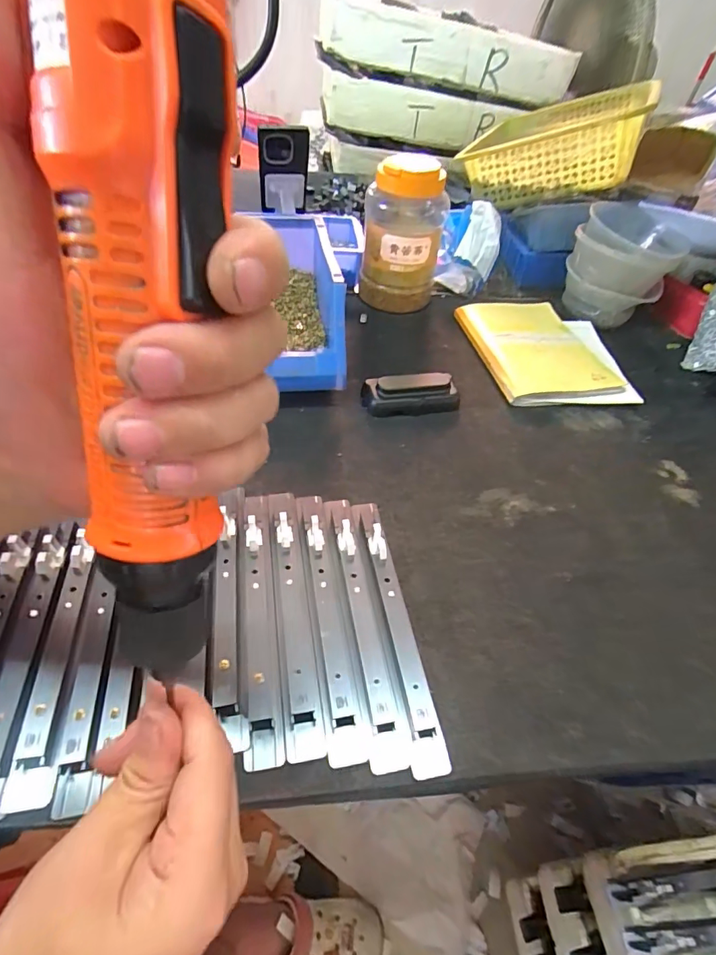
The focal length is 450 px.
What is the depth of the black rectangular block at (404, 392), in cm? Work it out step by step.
Endpoints: (360, 398), (458, 391)
Physical size ≈ 11.0 cm
Size in pixels = √((458 - 360)² + (398 - 391)²) = 98 px
Depth = focal length · physical size / size in pixels = 450 · 11.0 / 98 = 50.5 cm
